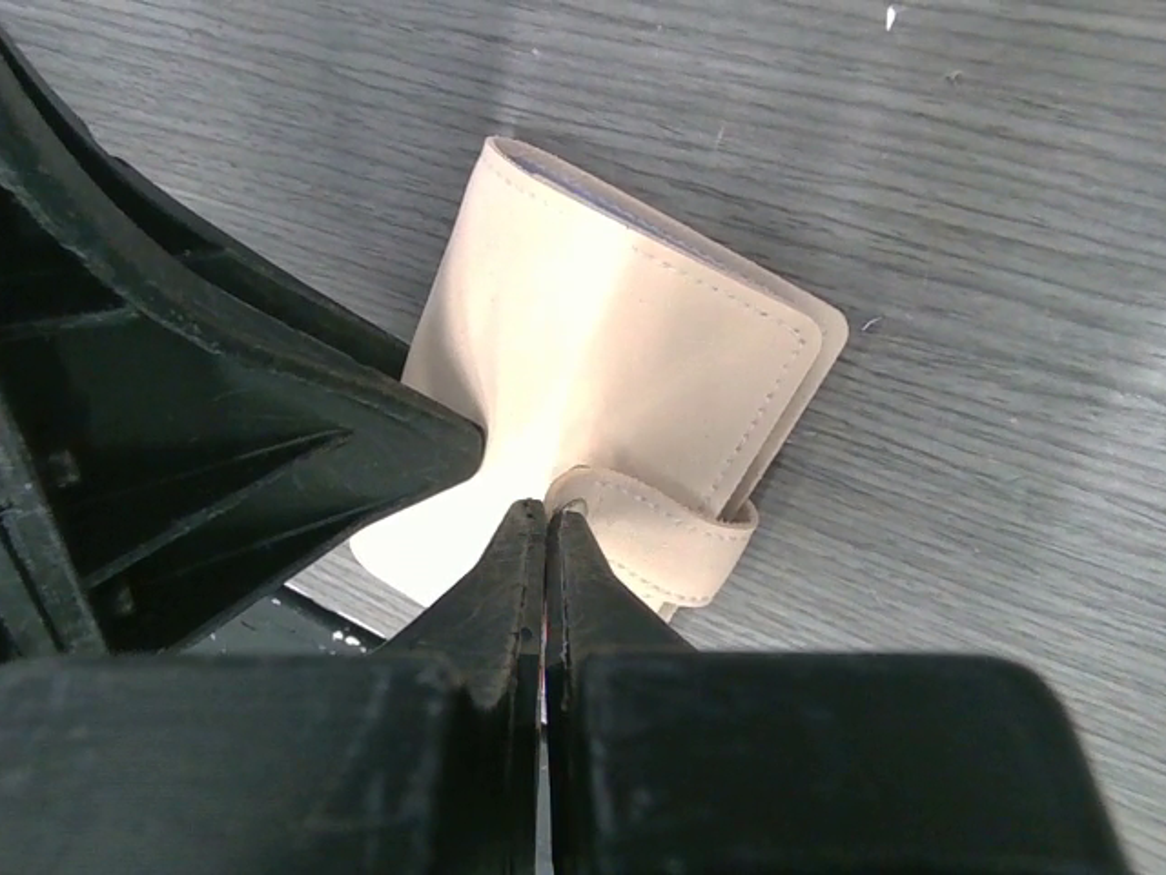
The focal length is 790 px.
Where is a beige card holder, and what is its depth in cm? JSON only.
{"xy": [631, 354], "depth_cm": 14.3}
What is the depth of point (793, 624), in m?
0.168
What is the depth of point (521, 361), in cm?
15.3
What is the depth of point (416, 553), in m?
0.186
